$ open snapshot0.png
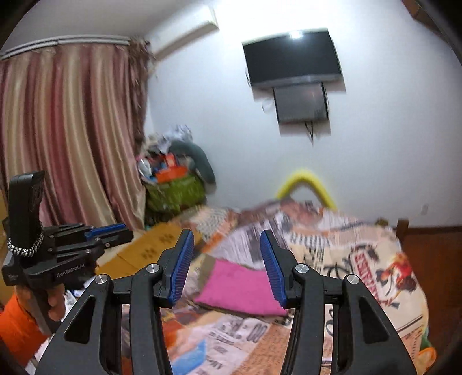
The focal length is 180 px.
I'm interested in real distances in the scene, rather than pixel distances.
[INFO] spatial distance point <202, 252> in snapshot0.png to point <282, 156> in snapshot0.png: 1.0 metres
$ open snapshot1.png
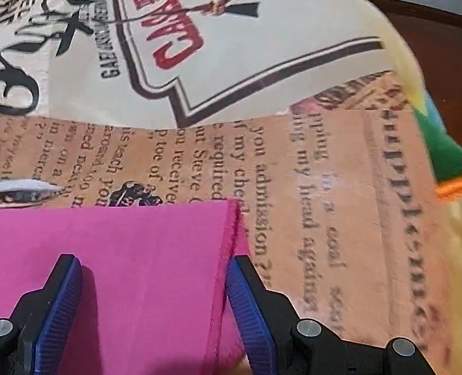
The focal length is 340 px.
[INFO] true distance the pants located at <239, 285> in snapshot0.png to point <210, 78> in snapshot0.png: 1.6 metres
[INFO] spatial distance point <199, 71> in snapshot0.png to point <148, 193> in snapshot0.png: 1.3 metres
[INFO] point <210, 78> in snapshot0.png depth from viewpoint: 1.4 metres
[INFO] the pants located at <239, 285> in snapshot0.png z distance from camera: 0.4 metres
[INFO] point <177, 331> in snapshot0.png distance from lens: 0.3 metres
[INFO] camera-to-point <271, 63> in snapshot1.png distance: 0.2 metres
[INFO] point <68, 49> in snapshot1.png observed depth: 0.2 metres
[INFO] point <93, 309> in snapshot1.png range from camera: 0.1 metres
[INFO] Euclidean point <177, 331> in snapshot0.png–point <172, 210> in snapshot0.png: 1.3 metres
